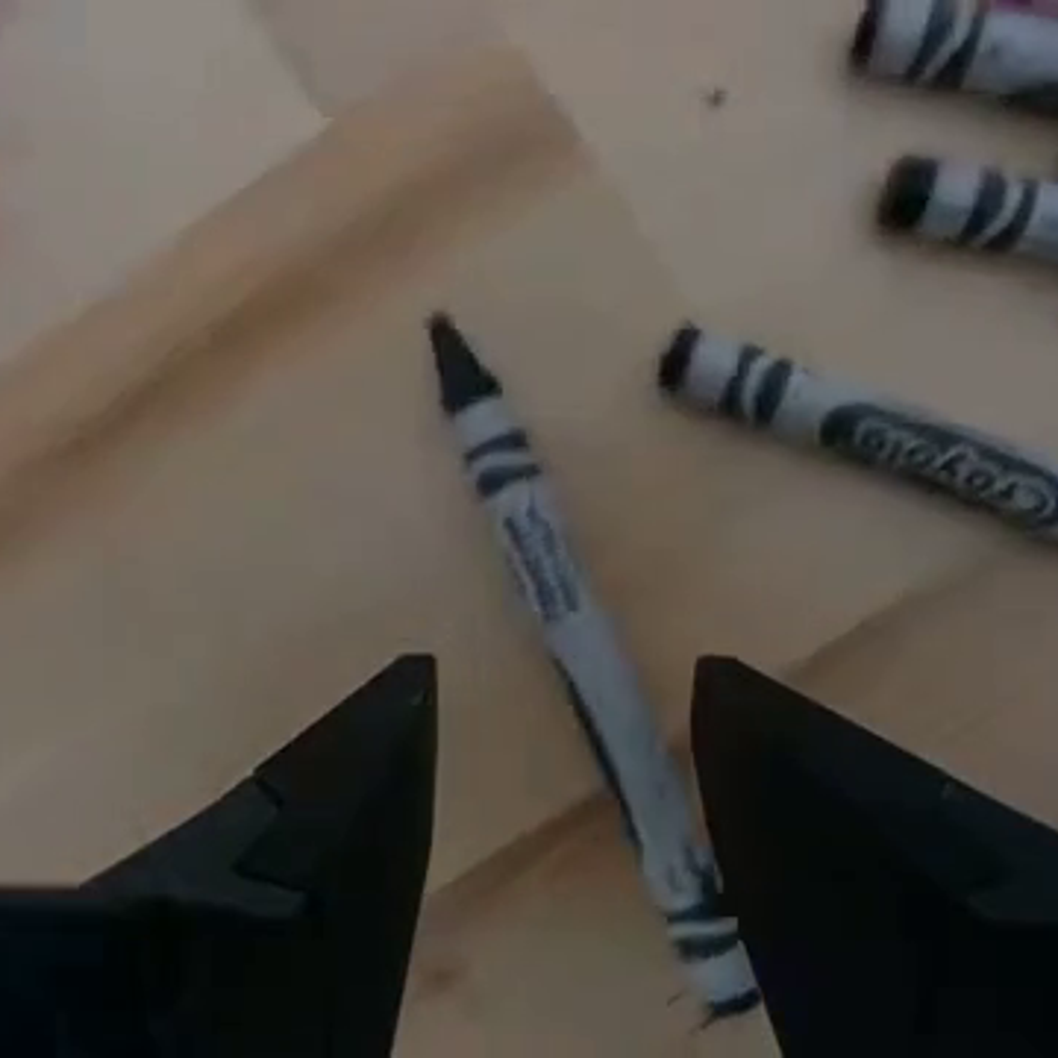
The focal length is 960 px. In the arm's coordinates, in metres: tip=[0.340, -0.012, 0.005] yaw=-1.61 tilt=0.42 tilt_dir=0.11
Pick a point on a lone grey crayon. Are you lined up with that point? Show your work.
Lone grey crayon: at (565, 601)
Spot straight below the gripper: (572, 697)
Gap right in the image: about -0.001 m
Gap up in the image: about 0.011 m
Image right, in the arm's axes = (cos(yaw), sin(yaw)) = (cos(-1.61), sin(-1.61)) = (-0.039, -0.999)
Image up, in the arm's axes = (-sin(yaw), cos(yaw)) = (0.999, -0.039)
Move = gap right * image right + gap up * image up = -0.001 * (-0.039, -0.999) + 0.011 * (0.999, -0.039) = (0.011, 0.001) m
Goal = tip + move = (0.340, -0.012) + (0.011, 0.001) = (0.351, -0.011) m
Length of the move = sqrt(0.011^2 + 0.001^2) = 0.011 m
Lined up (within 0.02 m)? 0.011 < 0.02, so yes
